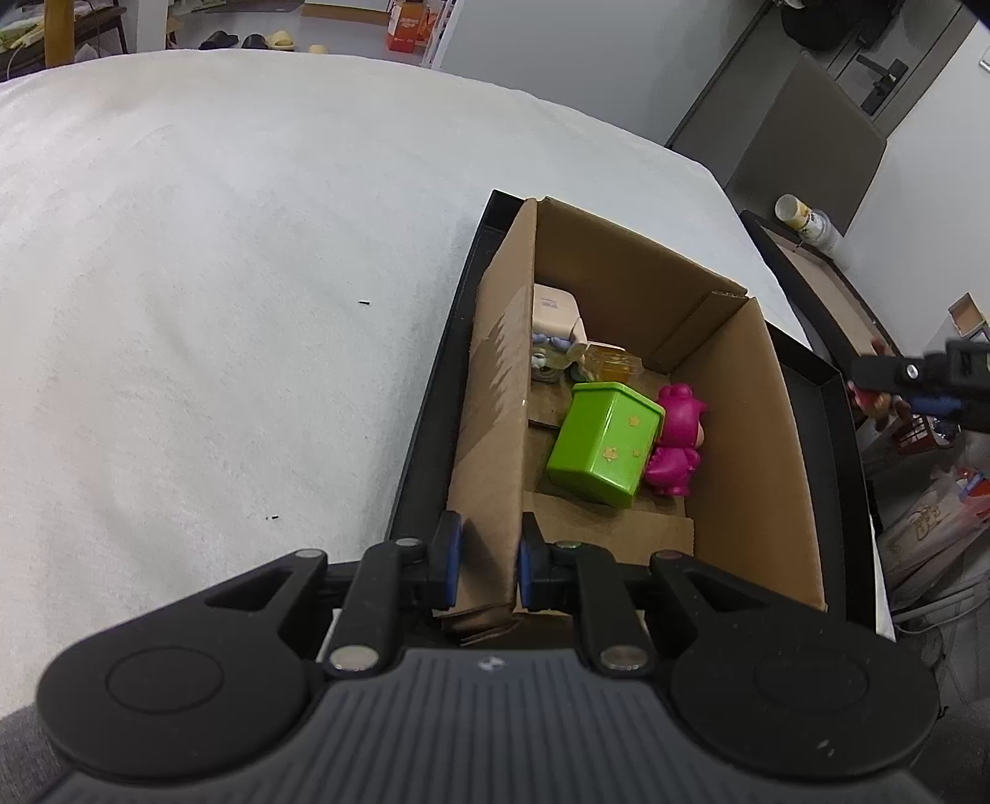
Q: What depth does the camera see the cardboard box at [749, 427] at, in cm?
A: 21.7 centimetres
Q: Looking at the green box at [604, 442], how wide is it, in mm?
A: 45 millimetres
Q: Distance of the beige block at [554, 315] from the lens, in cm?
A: 23.2 centimetres
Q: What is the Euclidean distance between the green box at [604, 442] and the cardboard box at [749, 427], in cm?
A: 8.6 centimetres
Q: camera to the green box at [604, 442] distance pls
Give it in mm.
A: 206 millimetres
